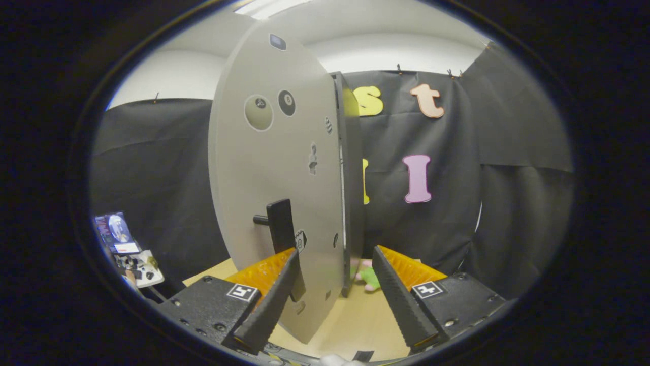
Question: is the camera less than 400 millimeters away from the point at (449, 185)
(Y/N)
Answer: N

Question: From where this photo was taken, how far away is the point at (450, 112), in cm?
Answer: 73.7 centimeters

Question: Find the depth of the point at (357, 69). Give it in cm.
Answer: 91.1 centimeters

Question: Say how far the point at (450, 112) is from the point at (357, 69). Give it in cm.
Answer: 76.0 centimeters

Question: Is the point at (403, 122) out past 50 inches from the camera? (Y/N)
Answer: N

